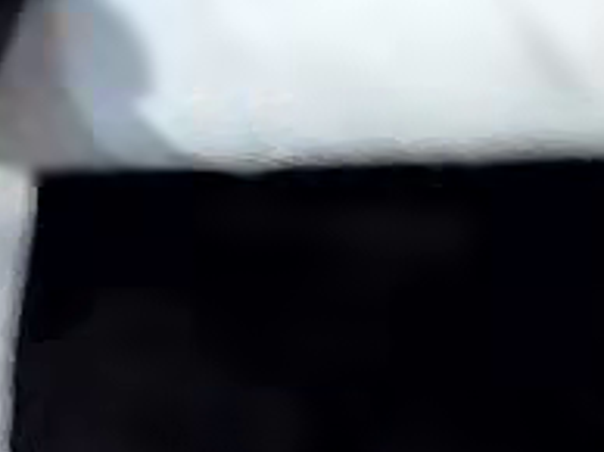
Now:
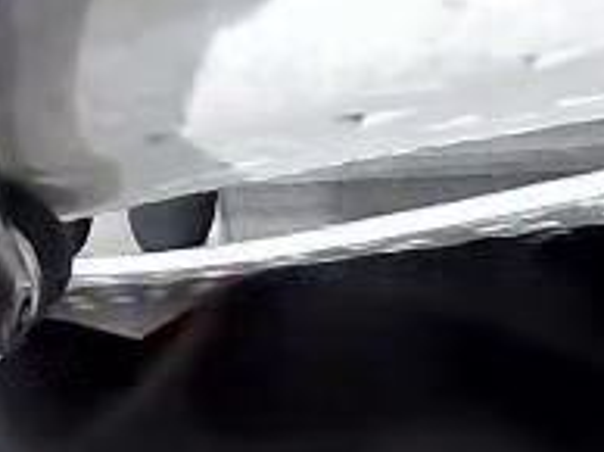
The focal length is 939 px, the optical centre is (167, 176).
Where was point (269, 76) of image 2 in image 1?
moved
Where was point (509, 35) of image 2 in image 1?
moved
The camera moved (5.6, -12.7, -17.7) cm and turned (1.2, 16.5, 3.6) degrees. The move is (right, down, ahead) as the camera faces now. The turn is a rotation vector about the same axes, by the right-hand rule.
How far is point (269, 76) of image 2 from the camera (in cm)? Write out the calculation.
Match in image 1: it moved, so can't triangulate
Depth ≈ 8.4 cm
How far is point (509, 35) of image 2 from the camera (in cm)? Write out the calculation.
Match in image 1: it moved, so can't triangulate
Depth ≈ 7.6 cm
